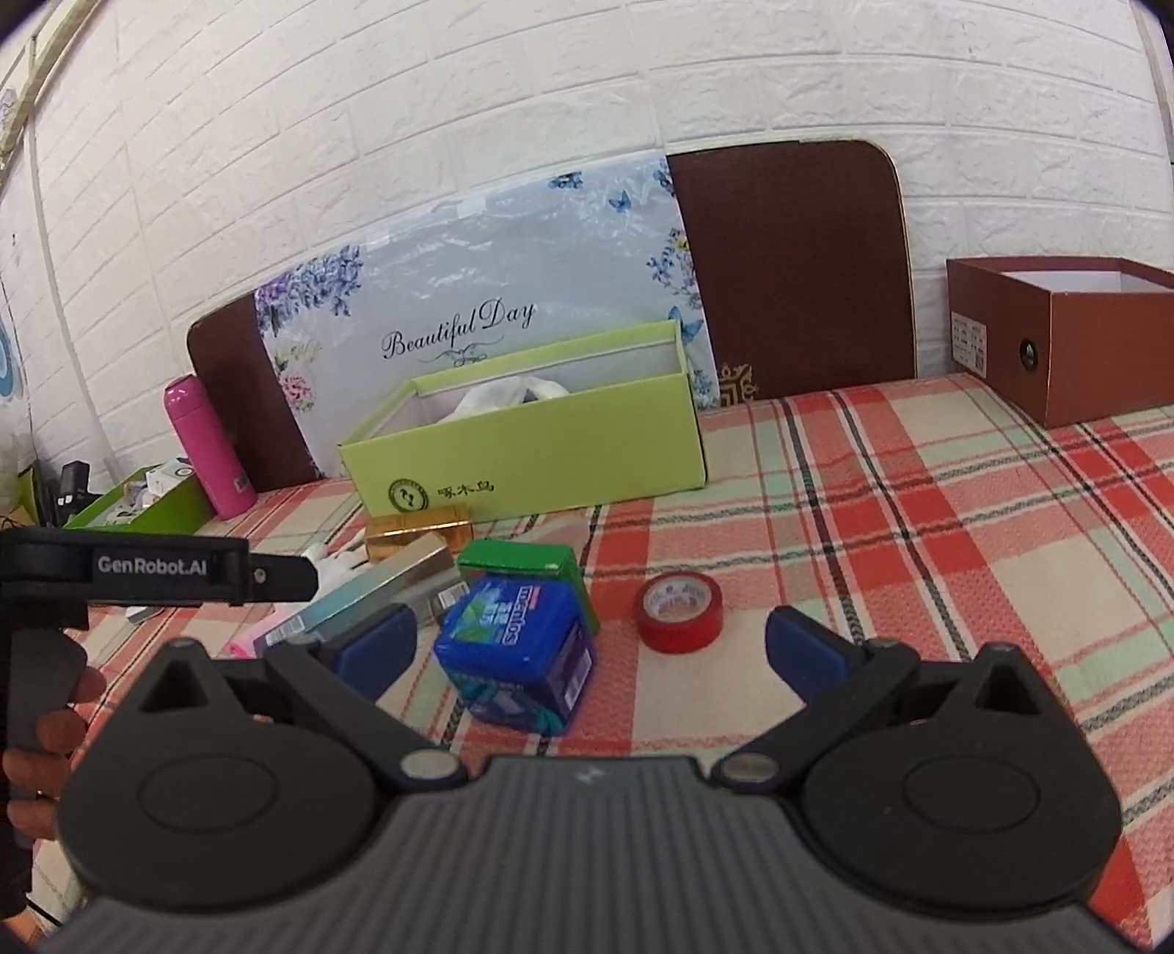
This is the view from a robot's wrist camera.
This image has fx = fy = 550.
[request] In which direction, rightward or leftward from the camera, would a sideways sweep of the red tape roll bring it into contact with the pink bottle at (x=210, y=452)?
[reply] Leftward
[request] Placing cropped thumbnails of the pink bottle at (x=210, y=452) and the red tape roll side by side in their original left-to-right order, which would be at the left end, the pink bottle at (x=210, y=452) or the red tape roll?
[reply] The pink bottle
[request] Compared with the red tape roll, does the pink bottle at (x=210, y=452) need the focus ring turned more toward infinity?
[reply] Yes
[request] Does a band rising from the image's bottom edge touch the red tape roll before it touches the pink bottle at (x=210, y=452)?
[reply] Yes
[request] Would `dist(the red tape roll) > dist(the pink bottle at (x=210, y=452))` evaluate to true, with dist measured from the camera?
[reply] No
